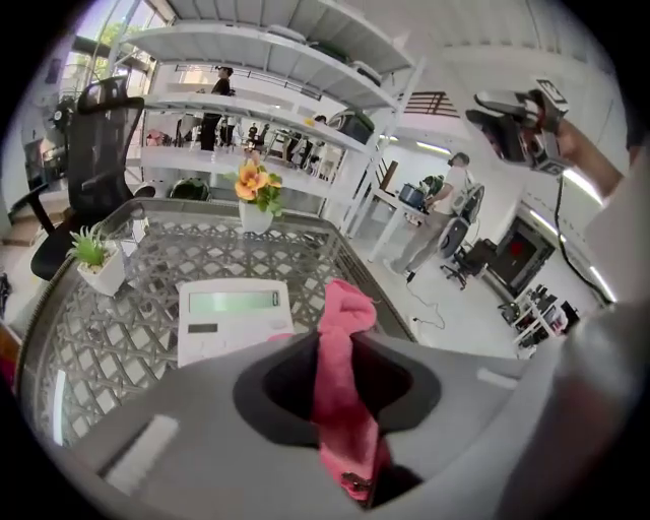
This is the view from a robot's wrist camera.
- Depth reading at the surface at 413,165? In feet, please. Round it.
- Estimated at 13 feet.
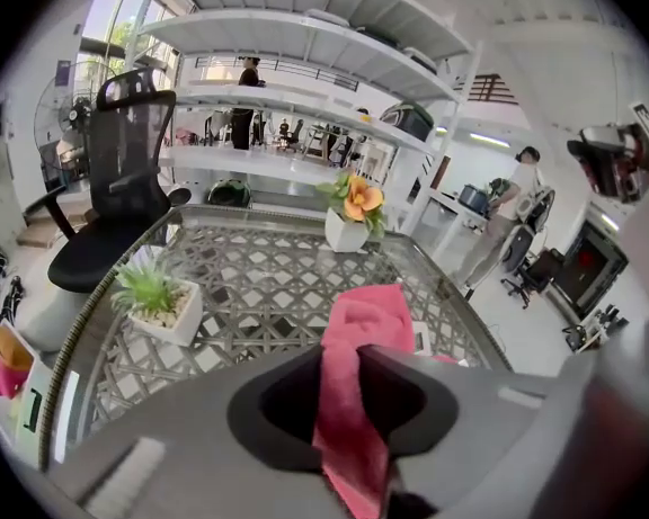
- Depth reading at the surface at 461,152? In feet, please. Round it.
- Estimated at 11 feet.
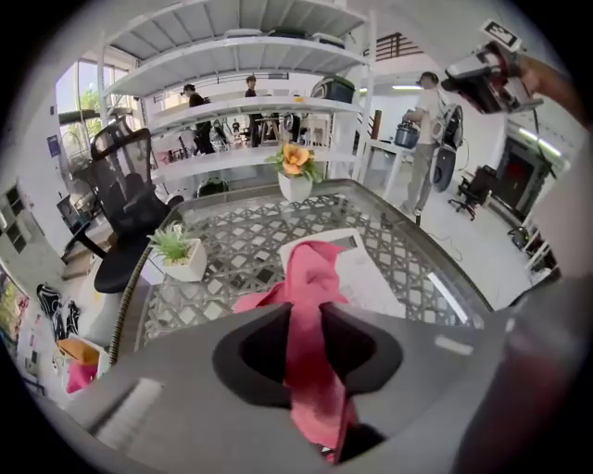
- Depth reading at the surface at 266,179? In feet, please. Round it.
- Estimated at 5 feet.
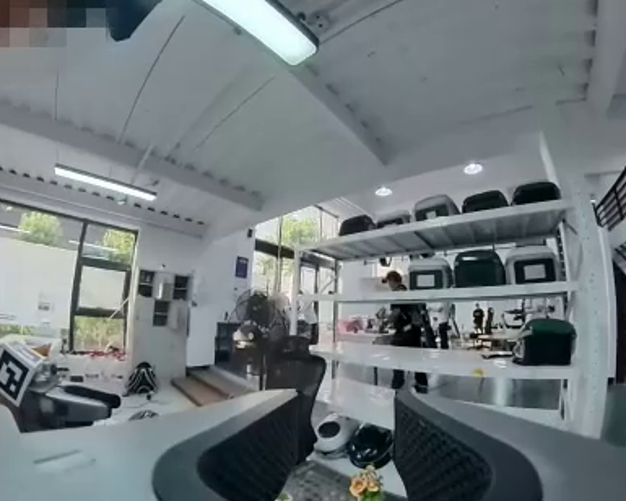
- Depth reading at the surface at 251,158? In feet, please. Round it.
- Estimated at 8 feet.
